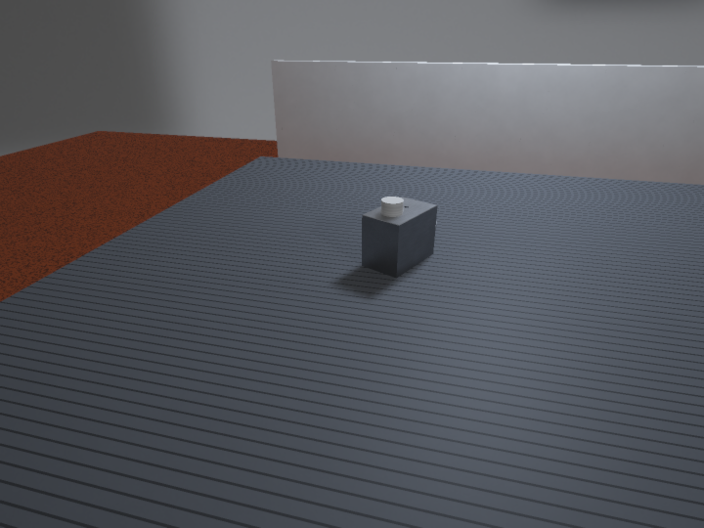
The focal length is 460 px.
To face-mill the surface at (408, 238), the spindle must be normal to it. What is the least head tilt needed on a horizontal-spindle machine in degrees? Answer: 0°
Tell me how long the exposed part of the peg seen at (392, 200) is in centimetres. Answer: 1.4 cm
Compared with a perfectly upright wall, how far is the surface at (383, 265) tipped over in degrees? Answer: 0°
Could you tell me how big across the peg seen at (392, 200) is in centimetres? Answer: 2.2 cm
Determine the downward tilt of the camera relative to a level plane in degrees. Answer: 27°
